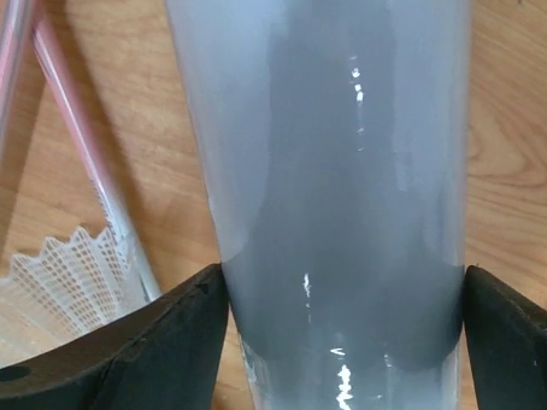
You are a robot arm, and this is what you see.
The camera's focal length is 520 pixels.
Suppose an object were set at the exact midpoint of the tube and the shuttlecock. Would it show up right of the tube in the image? no
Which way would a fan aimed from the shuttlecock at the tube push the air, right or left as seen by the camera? right
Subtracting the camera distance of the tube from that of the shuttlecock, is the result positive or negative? positive
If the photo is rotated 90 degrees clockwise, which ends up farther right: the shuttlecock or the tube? the tube
